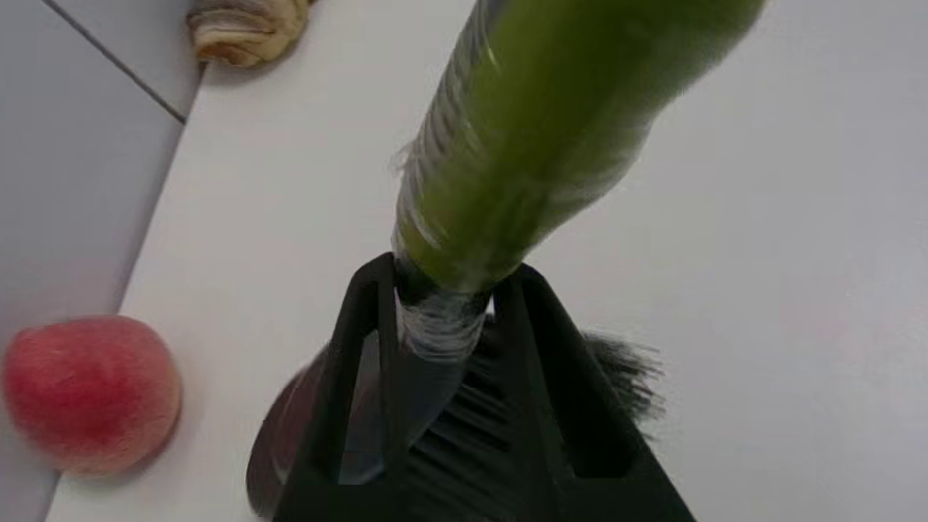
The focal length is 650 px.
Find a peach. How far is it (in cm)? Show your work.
Position in the image: (90, 393)
Opposite edges: (78, 318), (109, 475)
Size in pixels = sqrt((109 - 78)**2 + (475 - 318)**2) = 160 px
Real size ~ 7.2 cm
Depth = focal length * real size / size in pixels = 650 * 7.2 / 160 = 29.2 cm
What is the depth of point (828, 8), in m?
0.286
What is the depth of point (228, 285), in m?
0.352
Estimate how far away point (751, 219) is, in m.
0.270
